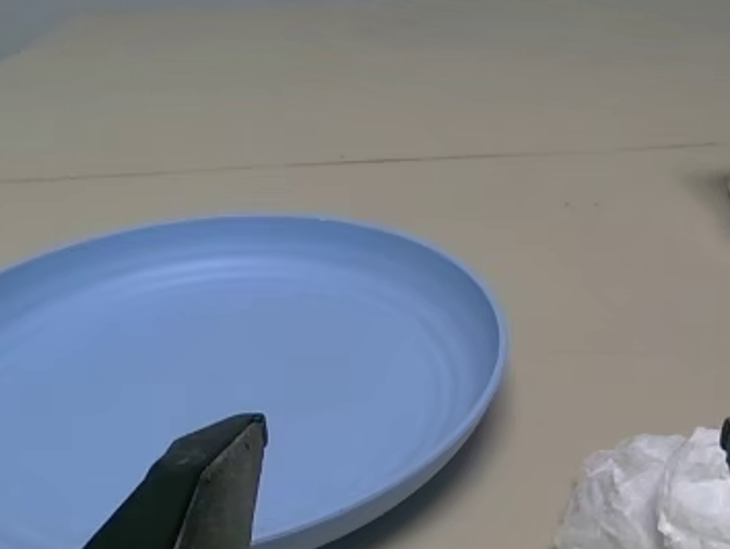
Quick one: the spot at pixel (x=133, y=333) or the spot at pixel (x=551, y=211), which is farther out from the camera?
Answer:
the spot at pixel (x=551, y=211)
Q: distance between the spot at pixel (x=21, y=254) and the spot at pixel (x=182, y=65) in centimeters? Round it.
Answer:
42 centimetres
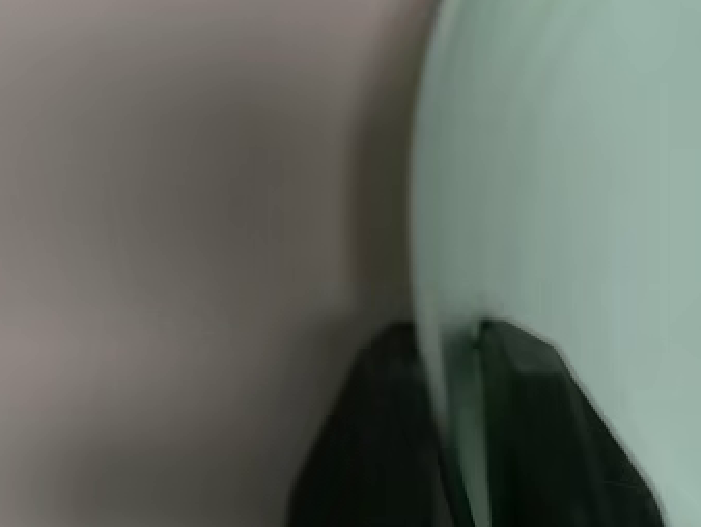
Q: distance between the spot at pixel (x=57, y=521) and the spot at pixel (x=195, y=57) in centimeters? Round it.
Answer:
8 centimetres
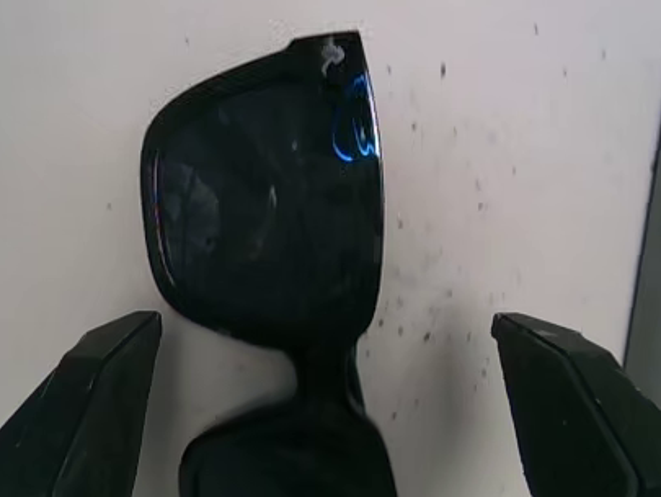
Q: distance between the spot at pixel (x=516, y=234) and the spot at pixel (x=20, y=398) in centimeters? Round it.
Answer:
13 centimetres
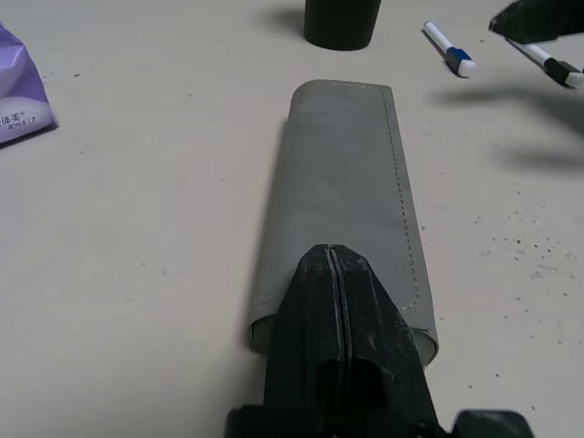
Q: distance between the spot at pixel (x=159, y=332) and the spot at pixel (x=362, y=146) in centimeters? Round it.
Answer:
11 centimetres
